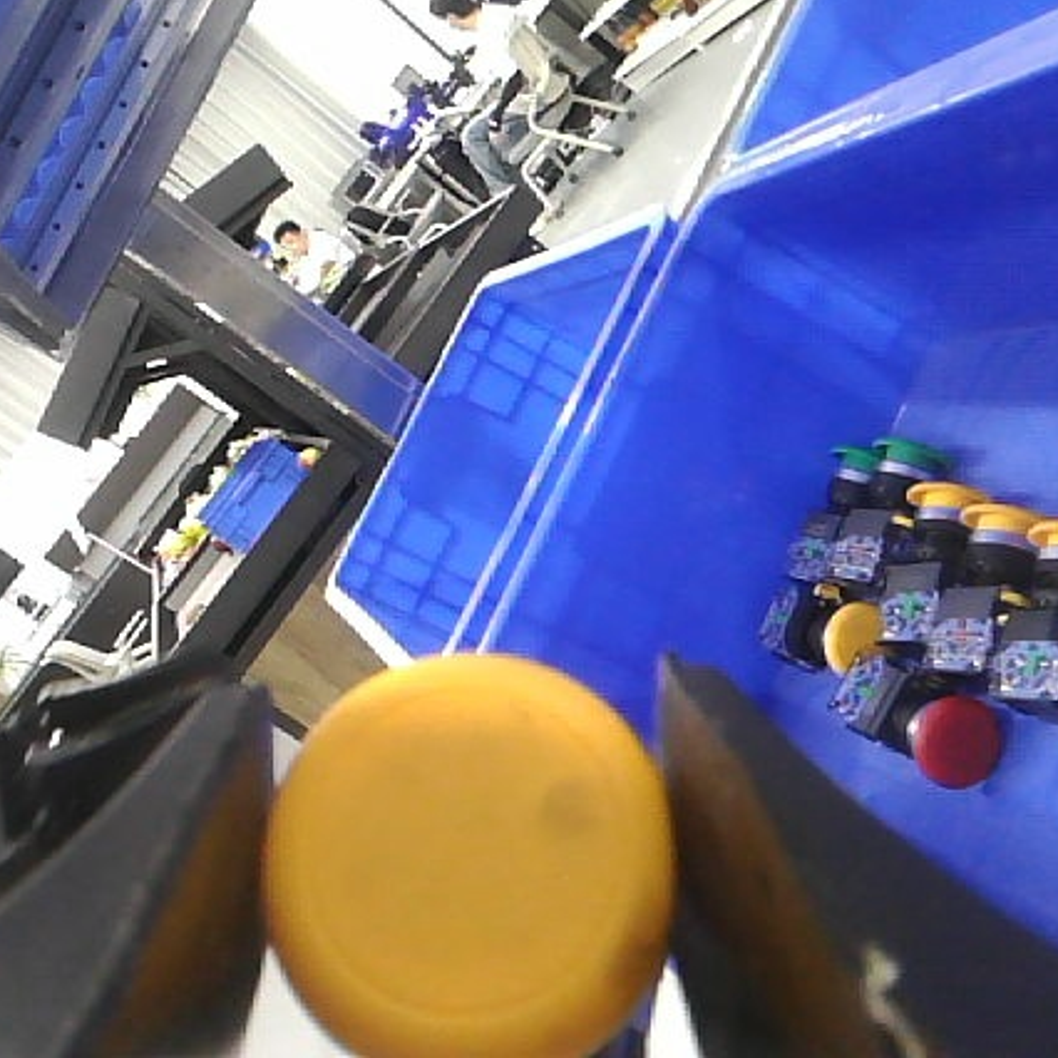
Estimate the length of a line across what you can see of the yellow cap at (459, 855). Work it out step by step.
True size ≈ 3.6 cm
Opposite edges: (264, 855), (674, 855)
Size in the image = 674 - 264 = 410 px
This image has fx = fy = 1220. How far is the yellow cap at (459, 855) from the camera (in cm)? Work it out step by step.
Distance = focal length · true size / size in the image = 1220 · 3.6 / 410 = 10.7 cm
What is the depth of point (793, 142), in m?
0.588
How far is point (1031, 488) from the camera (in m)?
0.564
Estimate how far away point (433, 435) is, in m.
1.085
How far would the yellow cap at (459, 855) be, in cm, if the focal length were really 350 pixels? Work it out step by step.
Distance = focal length · true size / size in the image = 350 · 3.6 / 410 = 3.1 cm
